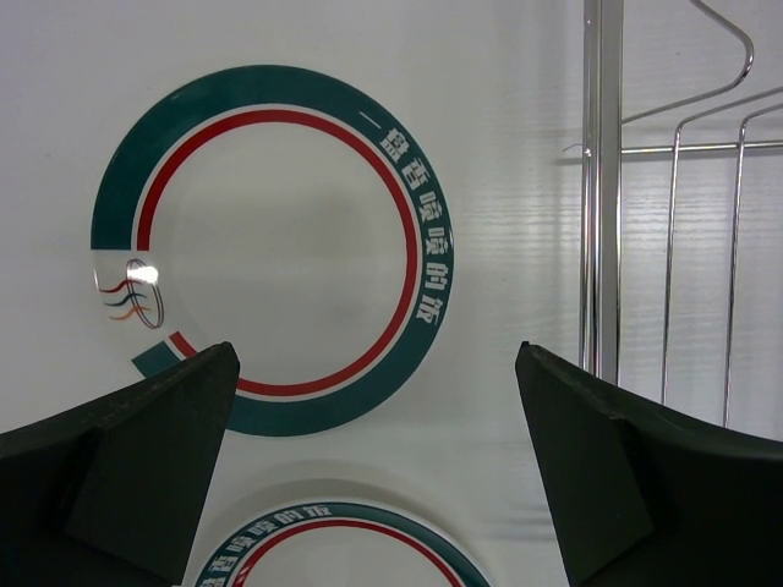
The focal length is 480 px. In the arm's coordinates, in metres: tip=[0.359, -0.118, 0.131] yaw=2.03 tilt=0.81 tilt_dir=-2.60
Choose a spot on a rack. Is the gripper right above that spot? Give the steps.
Rack: at (604, 153)
Where the gripper would land: (400, 314)
Offset right in the picture ≈ 0.109 m
Offset up in the picture ≈ 0.085 m
Picture right, in the arm's axes = (cos(yaw), sin(yaw)) = (cos(2.03), sin(2.03)) = (-0.443, 0.896)
Picture up, in the arm's axes = (-sin(yaw), cos(yaw)) = (-0.896, -0.443)
Move = offset right × picture right + offset up × picture up = 0.109 × (-0.443, 0.896) + 0.085 × (-0.896, -0.443) = (-0.124, 0.060) m
New position = tip + move = (0.359, -0.118) + (-0.124, 0.060) = (0.235, -0.058) m
Distance to move = √((-0.124)² + 0.060²) = 0.138 m
Lined up (within 0.02 m)? 0.138 ≥ 0.02, so no
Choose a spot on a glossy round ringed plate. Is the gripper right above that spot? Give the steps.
Glossy round ringed plate: at (270, 217)
Where the gripper would land: (400, 314)
Offset right in the picture ≈ -0.073 m
Offset up in the picture ≈ 0.054 m
Picture right, in the arm's axes = (cos(yaw), sin(yaw)) = (cos(2.03), sin(2.03)) = (-0.443, 0.896)
Picture up, in the arm's axes = (-sin(yaw), cos(yaw)) = (-0.896, -0.443)
Move = offset right × picture right + offset up × picture up = -0.073 × (-0.443, 0.896) + 0.054 × (-0.896, -0.443) = (-0.016, -0.089) m
New position = tip + move = (0.359, -0.118) + (-0.016, -0.089) = (0.343, -0.207) m
Distance to move = √((-0.016)² + (-0.089)²) = 0.090 m
Lined up (within 0.02 m)? 0.090 ≥ 0.02, so no
